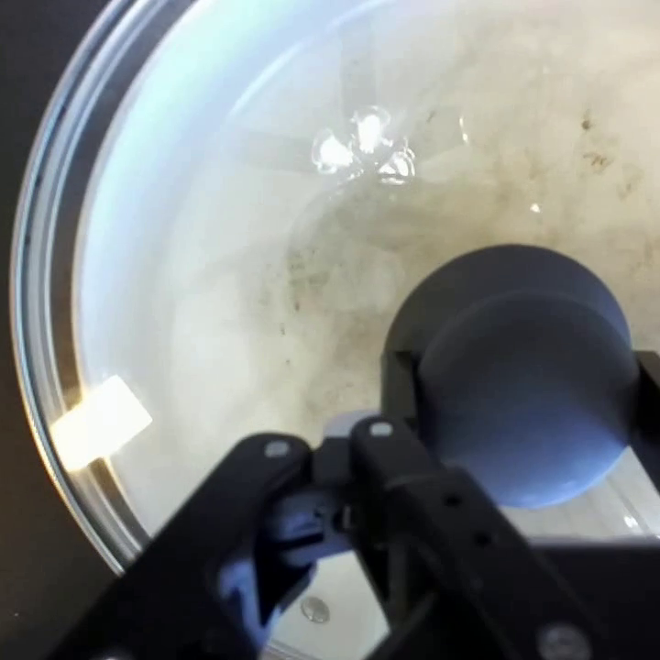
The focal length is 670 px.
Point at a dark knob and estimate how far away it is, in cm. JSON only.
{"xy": [523, 367], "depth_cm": 15.3}
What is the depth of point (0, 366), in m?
0.27
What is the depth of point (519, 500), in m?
0.16
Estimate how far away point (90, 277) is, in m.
0.21
